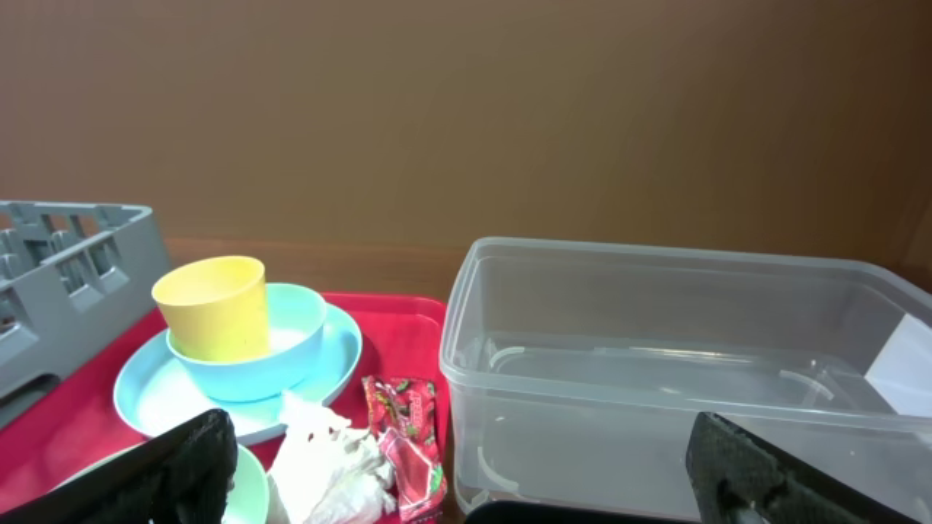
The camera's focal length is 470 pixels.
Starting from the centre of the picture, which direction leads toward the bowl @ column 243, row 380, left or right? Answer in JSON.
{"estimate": "left"}
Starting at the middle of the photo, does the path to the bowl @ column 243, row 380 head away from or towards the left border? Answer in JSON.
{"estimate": "towards"}
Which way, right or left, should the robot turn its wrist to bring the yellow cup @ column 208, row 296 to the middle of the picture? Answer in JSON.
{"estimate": "left"}
